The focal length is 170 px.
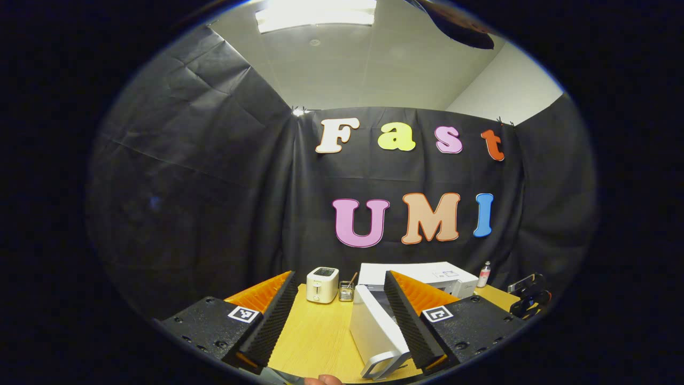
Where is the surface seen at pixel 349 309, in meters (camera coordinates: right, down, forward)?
(0.036, 0.571, 0.598)

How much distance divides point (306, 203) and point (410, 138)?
796mm

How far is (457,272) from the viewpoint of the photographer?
0.468 m

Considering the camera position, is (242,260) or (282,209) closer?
(242,260)

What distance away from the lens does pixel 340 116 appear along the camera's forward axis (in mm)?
1137

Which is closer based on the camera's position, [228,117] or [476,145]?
[228,117]

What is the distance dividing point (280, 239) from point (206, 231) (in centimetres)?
50.2

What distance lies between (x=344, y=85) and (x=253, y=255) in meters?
2.573

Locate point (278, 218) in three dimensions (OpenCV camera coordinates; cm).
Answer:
(-35.7, 14.9, 90.9)

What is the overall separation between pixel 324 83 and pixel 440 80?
1688mm

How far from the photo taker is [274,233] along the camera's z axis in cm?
88.3

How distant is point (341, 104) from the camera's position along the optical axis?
7.944 feet

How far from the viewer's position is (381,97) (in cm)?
216.4

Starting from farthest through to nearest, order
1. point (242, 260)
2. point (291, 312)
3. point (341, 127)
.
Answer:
point (341, 127)
point (242, 260)
point (291, 312)

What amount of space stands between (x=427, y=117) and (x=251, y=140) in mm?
1138

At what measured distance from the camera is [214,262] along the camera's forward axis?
477 mm

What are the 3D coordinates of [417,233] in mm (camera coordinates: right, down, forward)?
(405, 231, 828)

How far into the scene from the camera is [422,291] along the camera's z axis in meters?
0.100

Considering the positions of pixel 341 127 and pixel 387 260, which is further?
pixel 341 127

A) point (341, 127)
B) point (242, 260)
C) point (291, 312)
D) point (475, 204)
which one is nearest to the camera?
point (291, 312)

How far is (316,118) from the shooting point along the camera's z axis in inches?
45.96

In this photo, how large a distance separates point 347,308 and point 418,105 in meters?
2.942

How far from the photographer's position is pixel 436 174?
88.0 centimetres
